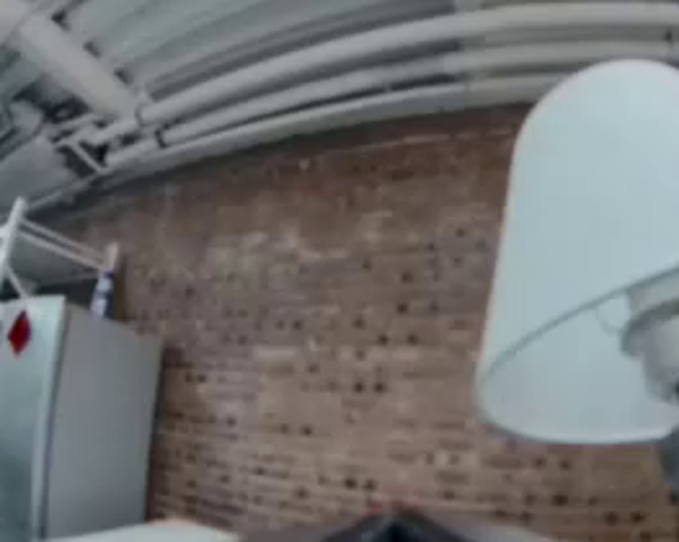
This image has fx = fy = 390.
(1) So how far away from us is the spot at pixel (383, 3) in this picture?
Solution: 1.60 m
(2) For this photo, is the spot at pixel (303, 496) or the spot at pixel (233, 393) closer to the camera?
Solution: The spot at pixel (303, 496)
(3) Quick one: depth of the spot at pixel (197, 24)?
Solution: 1.75 m
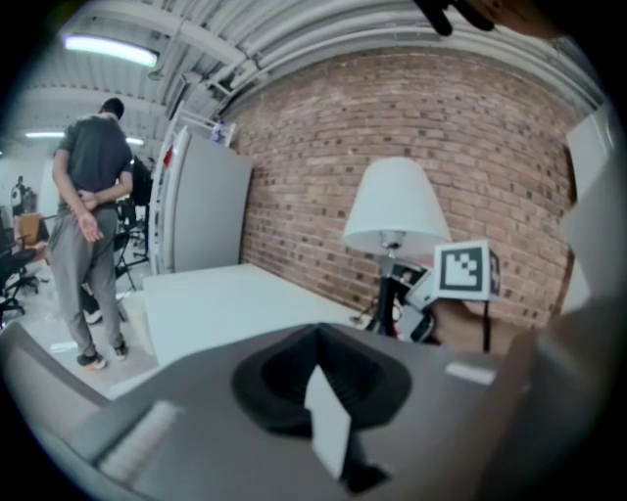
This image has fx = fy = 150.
(4) So how far away from us is the spot at pixel (266, 293) in this picture?
Solution: 0.60 m
(5) For this photo, is the spot at pixel (209, 237) or the spot at pixel (363, 167) closer to the camera?
Solution: The spot at pixel (363, 167)
(6) Quick one: depth of the spot at pixel (282, 118)?
Solution: 0.91 m
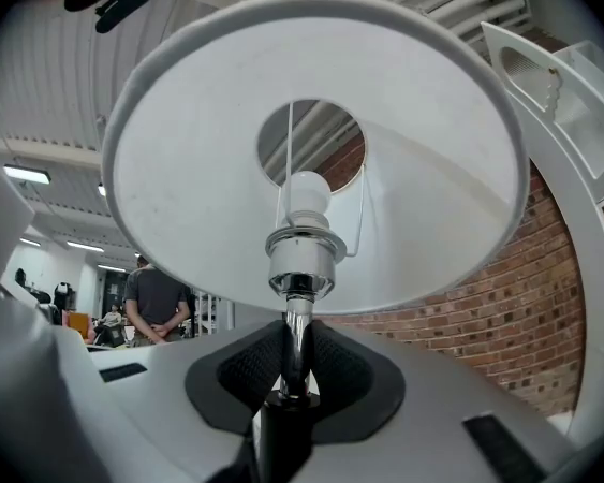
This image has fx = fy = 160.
(7) So how far away from us is the spot at pixel (332, 122) in this picture?
Solution: 1.13 m
(8) For this photo, is the spot at pixel (311, 282) or the spot at pixel (342, 150) closer to the camera?
Solution: The spot at pixel (311, 282)
(9) Quick one: depth of the spot at pixel (431, 335)?
Solution: 0.64 m
